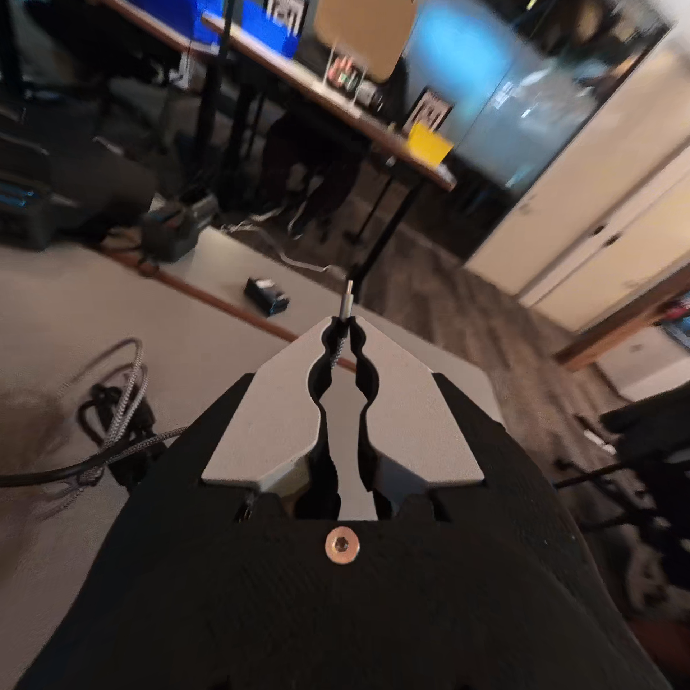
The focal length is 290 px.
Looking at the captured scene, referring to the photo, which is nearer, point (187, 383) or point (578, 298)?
point (187, 383)

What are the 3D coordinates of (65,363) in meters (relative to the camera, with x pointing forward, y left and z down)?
(0.264, 0.255, 0.017)

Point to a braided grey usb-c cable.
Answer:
(337, 356)

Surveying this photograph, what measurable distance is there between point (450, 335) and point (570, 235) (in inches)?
99.16

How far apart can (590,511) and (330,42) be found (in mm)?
2683

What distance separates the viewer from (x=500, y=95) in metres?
2.800

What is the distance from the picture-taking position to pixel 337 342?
0.136m

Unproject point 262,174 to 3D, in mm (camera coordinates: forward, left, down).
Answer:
(1829, 521, -1075)

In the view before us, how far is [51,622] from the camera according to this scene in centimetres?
17.2

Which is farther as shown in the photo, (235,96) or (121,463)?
(235,96)

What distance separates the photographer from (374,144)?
1379mm

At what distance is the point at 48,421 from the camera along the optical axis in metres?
0.232

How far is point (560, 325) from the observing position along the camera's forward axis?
421.1cm

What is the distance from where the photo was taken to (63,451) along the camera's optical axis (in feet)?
0.736

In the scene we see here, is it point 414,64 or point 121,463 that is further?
point 414,64

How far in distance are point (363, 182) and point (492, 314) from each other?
7.038 ft

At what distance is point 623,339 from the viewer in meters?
2.731

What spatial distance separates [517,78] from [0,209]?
3.916 meters
